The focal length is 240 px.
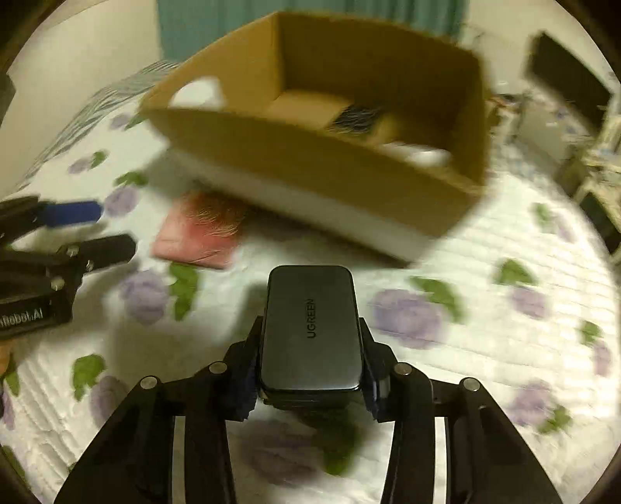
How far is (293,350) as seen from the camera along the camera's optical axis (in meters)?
0.087

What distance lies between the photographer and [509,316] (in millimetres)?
123

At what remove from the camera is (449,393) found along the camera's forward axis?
0.064m

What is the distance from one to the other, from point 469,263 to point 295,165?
0.476 ft

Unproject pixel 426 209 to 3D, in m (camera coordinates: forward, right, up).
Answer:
(0.093, 0.050, 0.022)

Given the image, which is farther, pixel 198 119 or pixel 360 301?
pixel 360 301

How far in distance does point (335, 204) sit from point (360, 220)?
16mm

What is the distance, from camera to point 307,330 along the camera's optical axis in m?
0.094

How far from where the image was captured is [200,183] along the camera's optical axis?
0.655 ft

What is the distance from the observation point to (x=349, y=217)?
0.428ft

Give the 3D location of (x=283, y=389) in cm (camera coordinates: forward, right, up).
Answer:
(7.7, -1.0, -4.6)

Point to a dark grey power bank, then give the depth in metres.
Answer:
(310, 330), 0.094 metres

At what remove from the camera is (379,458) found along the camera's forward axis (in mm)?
86

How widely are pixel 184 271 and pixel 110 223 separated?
0.109 meters

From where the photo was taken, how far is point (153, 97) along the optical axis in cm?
11.7

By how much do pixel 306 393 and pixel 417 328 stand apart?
0.085m

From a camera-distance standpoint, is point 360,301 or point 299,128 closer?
point 299,128

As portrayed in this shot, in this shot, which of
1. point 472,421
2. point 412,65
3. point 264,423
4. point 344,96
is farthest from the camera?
point 344,96

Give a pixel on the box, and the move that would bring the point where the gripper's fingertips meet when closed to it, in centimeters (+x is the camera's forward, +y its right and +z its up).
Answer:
(318, 163), offset (-3.0, 0.3, 7.9)
